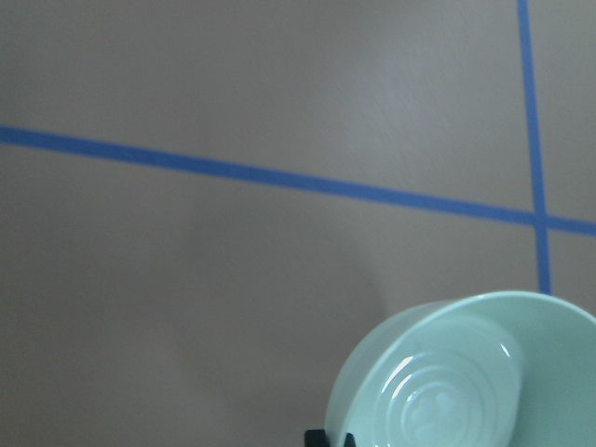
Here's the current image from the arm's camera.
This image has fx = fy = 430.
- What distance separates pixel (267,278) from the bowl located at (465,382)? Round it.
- 0.12 meters.
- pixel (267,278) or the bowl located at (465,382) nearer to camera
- The bowl located at (465,382).
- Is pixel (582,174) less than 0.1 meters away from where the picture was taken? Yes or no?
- No.
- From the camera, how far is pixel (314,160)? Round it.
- 0.27 meters.
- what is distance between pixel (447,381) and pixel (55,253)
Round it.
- 0.21 meters.
